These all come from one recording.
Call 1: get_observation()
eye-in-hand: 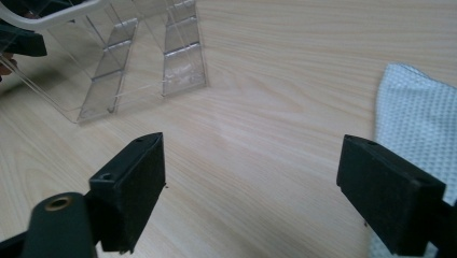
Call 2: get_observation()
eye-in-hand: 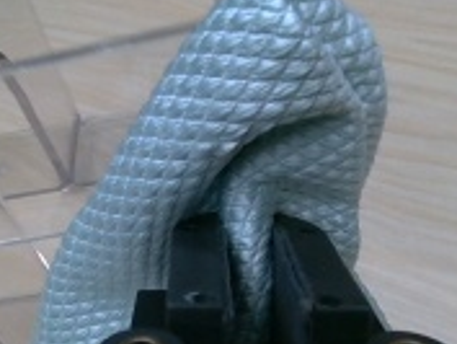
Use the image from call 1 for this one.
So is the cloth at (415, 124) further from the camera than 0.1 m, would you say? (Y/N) Y
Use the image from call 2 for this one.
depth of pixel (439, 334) 0.18 m
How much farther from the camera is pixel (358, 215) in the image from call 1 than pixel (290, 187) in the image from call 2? 0.03 m
